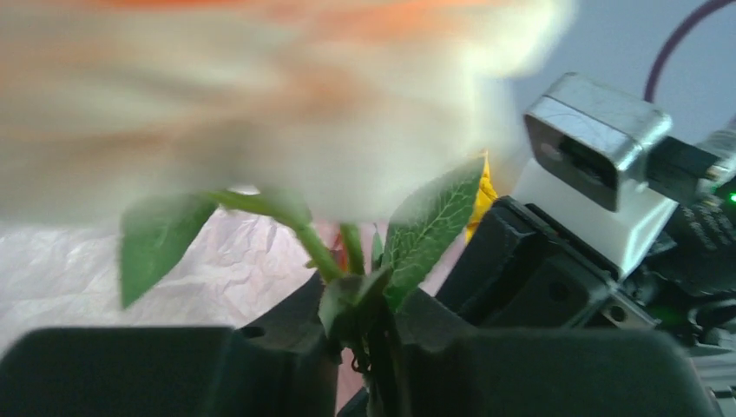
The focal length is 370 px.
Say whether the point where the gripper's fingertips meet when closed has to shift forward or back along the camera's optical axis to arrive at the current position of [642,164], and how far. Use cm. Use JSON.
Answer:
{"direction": "back", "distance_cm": 2.6}

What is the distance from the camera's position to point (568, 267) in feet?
0.477

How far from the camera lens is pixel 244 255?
1.117ft

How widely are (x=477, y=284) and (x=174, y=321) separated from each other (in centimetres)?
22.9

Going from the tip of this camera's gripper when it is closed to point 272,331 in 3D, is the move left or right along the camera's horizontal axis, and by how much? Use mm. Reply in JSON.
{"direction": "left", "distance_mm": 17}

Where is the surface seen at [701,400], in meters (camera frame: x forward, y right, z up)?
(0.030, 0.027, -0.015)

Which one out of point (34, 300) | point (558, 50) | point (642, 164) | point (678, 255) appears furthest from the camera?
point (558, 50)

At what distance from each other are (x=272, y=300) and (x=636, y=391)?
34.7 cm

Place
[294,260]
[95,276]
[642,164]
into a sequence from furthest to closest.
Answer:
[294,260] > [95,276] > [642,164]

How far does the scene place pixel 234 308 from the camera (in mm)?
318

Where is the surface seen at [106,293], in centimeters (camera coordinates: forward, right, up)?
(24.9, -17.8, -5.4)

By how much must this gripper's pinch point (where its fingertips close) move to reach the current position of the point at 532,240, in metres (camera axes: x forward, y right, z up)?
(0.011, 0.072, 0.007)

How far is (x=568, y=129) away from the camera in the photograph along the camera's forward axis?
0.130 m

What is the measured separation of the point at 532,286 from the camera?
15.0 cm

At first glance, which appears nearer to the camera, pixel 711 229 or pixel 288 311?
pixel 288 311

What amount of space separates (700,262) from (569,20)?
0.617 metres

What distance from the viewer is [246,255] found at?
342 millimetres

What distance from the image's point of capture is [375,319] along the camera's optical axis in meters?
0.094

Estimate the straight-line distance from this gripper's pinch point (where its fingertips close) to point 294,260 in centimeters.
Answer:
24.9

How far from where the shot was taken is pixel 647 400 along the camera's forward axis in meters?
0.030

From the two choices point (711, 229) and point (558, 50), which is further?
point (558, 50)

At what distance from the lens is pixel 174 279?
28.6 cm

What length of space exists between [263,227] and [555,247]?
0.277 meters

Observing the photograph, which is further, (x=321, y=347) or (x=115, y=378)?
(x=321, y=347)

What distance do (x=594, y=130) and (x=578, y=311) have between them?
2.61 inches

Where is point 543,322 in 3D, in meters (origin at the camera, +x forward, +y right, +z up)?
(0.146, 0.068, -0.043)

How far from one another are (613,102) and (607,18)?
2.120 ft
